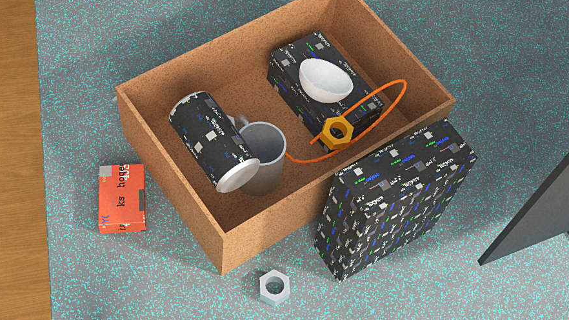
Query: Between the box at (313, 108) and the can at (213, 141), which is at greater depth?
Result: the box
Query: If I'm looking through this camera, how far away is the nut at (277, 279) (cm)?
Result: 97.5 cm
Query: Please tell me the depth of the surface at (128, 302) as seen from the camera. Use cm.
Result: 95.3 cm
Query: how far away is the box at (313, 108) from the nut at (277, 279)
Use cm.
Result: 25.0 cm
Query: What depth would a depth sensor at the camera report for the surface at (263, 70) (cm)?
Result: 115.3 cm
